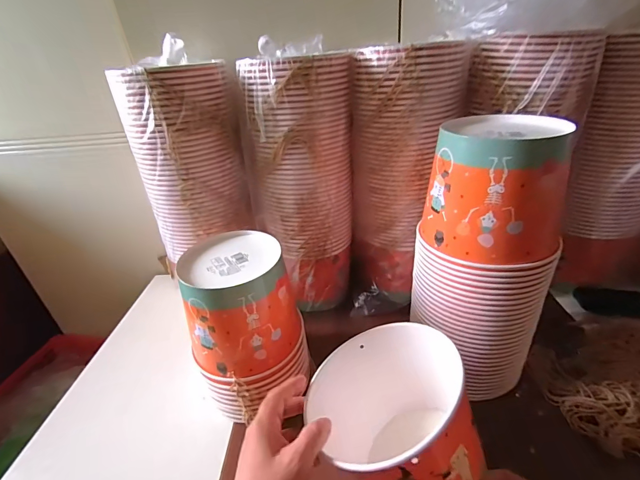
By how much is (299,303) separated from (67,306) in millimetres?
816

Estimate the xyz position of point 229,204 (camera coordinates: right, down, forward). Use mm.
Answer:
(-150, -59, 562)

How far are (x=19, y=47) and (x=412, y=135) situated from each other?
1057 mm

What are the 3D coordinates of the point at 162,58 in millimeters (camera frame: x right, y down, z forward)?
(-242, -277, 520)

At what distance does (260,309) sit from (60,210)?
0.94 m

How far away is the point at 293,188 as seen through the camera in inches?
20.99

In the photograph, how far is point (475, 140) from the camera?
341mm

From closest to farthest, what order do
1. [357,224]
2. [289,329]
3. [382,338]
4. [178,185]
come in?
[382,338] → [289,329] → [178,185] → [357,224]

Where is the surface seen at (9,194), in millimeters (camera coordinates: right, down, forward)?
(-814, -121, 891)

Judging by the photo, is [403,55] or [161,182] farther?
[161,182]

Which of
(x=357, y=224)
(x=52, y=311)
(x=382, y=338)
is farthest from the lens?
(x=52, y=311)

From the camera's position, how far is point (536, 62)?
0.44m

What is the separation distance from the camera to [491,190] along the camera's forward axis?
34.4cm

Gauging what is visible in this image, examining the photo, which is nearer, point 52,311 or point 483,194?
point 483,194

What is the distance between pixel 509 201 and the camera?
1.122 feet

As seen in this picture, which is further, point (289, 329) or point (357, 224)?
point (357, 224)

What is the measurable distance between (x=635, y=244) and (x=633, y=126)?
0.849 feet

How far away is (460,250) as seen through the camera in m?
0.38

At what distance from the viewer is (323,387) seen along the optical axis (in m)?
0.42

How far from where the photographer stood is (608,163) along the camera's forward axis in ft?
1.71

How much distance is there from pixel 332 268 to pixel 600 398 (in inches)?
16.25

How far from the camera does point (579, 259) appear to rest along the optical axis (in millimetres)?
643

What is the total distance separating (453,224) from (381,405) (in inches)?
9.29
